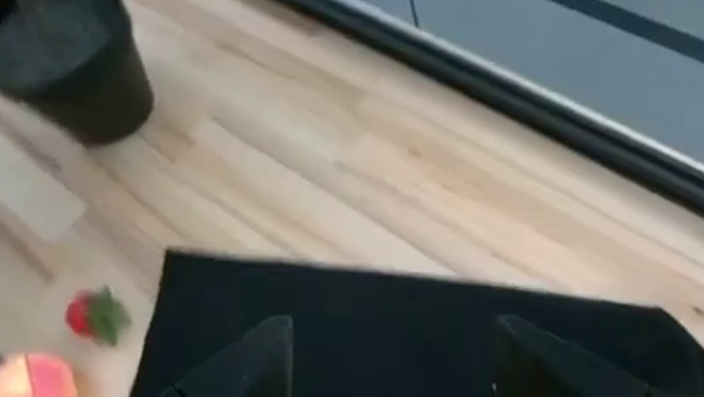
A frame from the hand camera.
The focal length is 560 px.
Along the viewing direction, how far away is the black cloth seen at (404, 326) in inches? Reply in plain English. -> The z-distance from the camera to the black cloth seen at (404, 326) is 14.7 inches.
Work out how far the spot at pixel (342, 342) is from the camera's viewpoint. Measure in inches. Reply in plain English. -> The range from the camera to the spot at pixel (342, 342) is 14.7 inches.
Of the spot at pixel (92, 338) and the spot at pixel (136, 84), which lies nearer to the camera? Reply in plain English. -> Looking at the spot at pixel (92, 338) and the spot at pixel (136, 84), the camera sits closer to the spot at pixel (92, 338).
